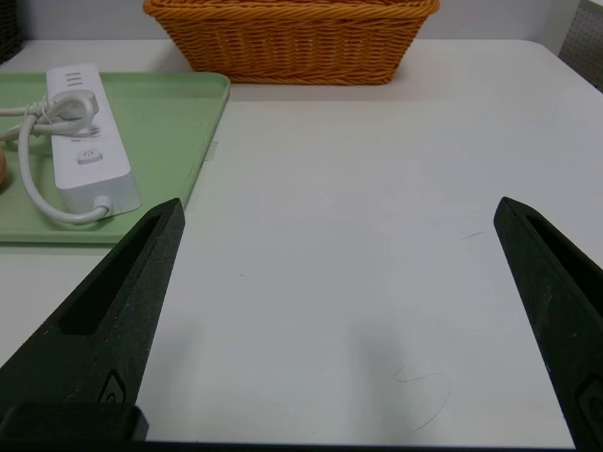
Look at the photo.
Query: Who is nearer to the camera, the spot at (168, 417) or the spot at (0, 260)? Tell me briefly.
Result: The spot at (168, 417), I think.
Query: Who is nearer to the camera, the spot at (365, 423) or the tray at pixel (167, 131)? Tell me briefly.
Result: The spot at (365, 423), I think.
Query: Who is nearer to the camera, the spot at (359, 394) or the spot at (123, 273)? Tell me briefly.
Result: The spot at (123, 273), I think.
